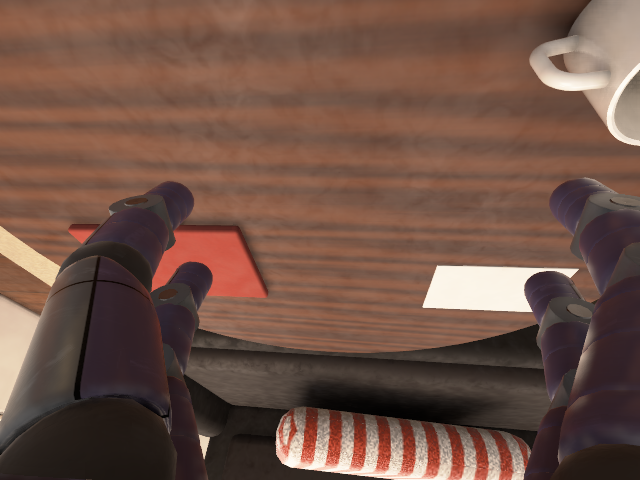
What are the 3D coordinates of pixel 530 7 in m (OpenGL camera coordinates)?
(0.166, 0.183, -0.251)

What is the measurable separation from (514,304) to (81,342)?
711 millimetres

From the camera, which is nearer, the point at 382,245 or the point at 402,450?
the point at 382,245

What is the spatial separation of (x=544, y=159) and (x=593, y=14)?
0.153 metres

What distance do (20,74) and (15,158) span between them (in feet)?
0.501

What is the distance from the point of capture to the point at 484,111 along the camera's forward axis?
0.321 metres

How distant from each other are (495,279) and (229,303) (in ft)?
1.816

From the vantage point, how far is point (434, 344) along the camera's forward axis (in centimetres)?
82.4

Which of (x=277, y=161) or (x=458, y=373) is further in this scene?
(x=458, y=373)

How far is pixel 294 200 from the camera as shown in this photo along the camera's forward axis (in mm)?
448

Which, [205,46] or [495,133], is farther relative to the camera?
[495,133]

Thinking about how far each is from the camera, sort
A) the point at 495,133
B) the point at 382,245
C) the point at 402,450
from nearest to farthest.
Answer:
the point at 495,133 < the point at 382,245 < the point at 402,450

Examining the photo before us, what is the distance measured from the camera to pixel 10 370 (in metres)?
2.094

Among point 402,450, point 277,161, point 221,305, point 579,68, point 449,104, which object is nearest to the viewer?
point 579,68

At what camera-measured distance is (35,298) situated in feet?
6.793

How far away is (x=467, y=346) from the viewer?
995mm

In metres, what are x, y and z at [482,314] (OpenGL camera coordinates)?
(0.341, -0.156, -0.669)

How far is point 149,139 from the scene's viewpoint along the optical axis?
0.387 m

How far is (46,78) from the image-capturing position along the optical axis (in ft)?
1.103

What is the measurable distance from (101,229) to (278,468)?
1797mm

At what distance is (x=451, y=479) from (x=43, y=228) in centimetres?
126.6

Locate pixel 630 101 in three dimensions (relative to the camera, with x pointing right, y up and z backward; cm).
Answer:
(25.2, 11.2, -25.9)

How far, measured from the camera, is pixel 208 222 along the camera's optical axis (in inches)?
19.91
